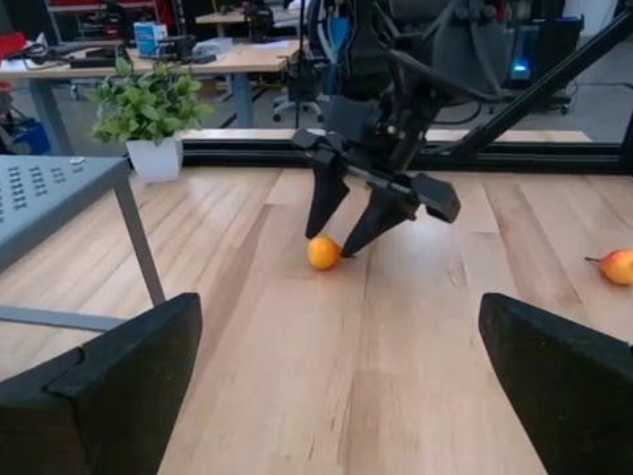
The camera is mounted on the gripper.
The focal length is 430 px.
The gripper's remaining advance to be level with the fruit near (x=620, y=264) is 0.25 meters.
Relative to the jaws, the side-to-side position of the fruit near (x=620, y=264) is 0.26 meters right.
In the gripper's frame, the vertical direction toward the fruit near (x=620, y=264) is down.
